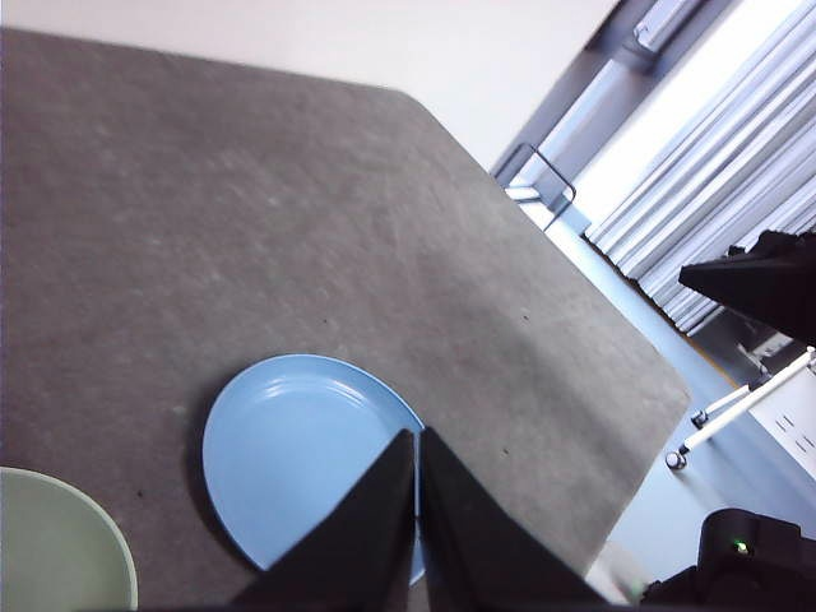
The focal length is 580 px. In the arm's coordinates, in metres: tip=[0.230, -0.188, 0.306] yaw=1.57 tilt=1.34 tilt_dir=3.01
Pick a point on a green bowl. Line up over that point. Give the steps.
Green bowl: pixel (66, 560)
Going straight down, the gripper lands: below the image
Error right in the image ≈ -0.073 m
Error up in the image ≈ 0.097 m
Image right, in the arm's axes = (cos(yaw), sin(yaw)) = (cos(1.57), sin(1.57)) = (0.001, 1.000)
Image up, in the arm's axes = (-sin(yaw), cos(yaw)) = (-1.000, 0.001)
Move = error right × image right + error up × image up = -0.073 × (0.001, 1.000) + 0.097 × (-1.000, 0.001) = (-0.097, -0.073) m
Goal = tip + move = (0.230, -0.188) + (-0.097, -0.073) = (0.133, -0.261) m
Length of the move = √((-0.097)² + (-0.073)²) = 0.121 m
Lined up before the move (within 0.02 m)? 0.121 ≥ 0.02, so no
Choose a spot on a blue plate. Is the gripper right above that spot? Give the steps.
Blue plate: pixel (298, 423)
Going straight down, the gripper lands: below the image
Error right in the image ≈ 0.036 m
Error up in the image ≈ 0.241 m
Image right, in the arm's axes = (cos(yaw), sin(yaw)) = (cos(1.57), sin(1.57)) = (0.001, 1.000)
Image up, in the arm's axes = (-sin(yaw), cos(yaw)) = (-1.000, 0.001)
Move = error right × image right + error up × image up = 0.036 × (0.001, 1.000) + 0.241 × (-1.000, 0.001) = (-0.241, 0.036) m
Goal = tip + move = (0.230, -0.188) + (-0.241, 0.036) = (-0.011, -0.152) m
Length of the move = √((-0.241)² + 0.036²) = 0.244 m
Lined up (within 0.02 m)? 0.244 ≥ 0.02, so no
